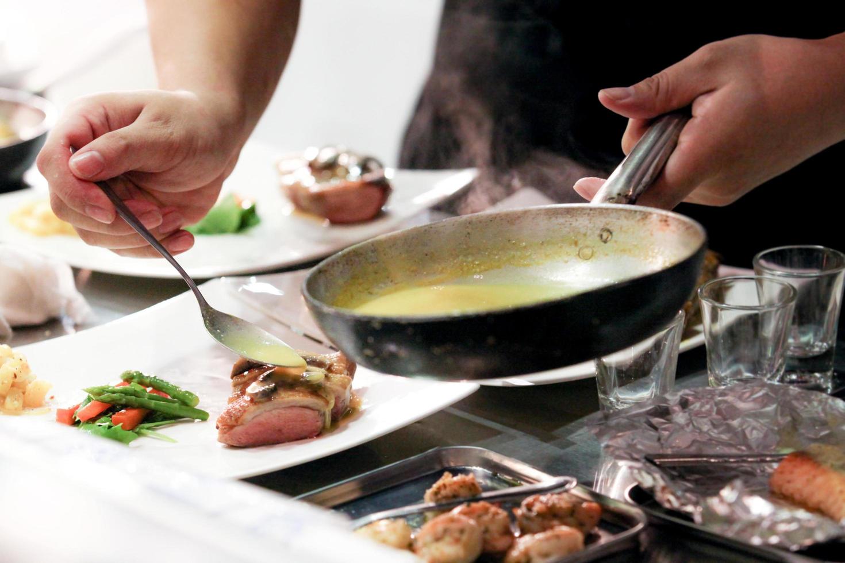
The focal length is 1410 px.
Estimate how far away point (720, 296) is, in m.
0.82
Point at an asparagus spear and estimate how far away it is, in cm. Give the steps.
Pixel: (154, 405)
Edges: (97, 397), (208, 415)
Size in the image = √((208 - 97)² + (415 - 397)²) = 112 px
Physical size ≈ 6.7 cm
Depth = focal length × physical size / size in the image = 1410 × 6.7 / 112 = 84.3 cm
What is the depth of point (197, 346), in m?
0.94
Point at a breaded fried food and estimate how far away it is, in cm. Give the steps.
Pixel: (557, 512)
Edges: (514, 513), (600, 512)
Size in the image = √((600 - 514)² + (513 - 512)²) = 86 px
Physical size ≈ 3.9 cm
Depth = focal length × physical size / size in the image = 1410 × 3.9 / 86 = 63.9 cm
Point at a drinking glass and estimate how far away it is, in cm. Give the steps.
Pixel: (745, 327)
Edges: (738, 381), (753, 276)
Size in the image = √((753 - 738)² + (381 - 276)²) = 106 px
Physical size ≈ 6.0 cm
Depth = focal length × physical size / size in the image = 1410 × 6.0 / 106 = 79.8 cm
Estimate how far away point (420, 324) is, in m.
0.59
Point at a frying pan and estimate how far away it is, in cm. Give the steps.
Pixel: (522, 253)
Edges: (323, 330), (705, 235)
Size in the image = √((705 - 323)² + (330 - 235)²) = 394 px
Physical size ≈ 18.3 cm
Depth = focal length × physical size / size in the image = 1410 × 18.3 / 394 = 65.5 cm
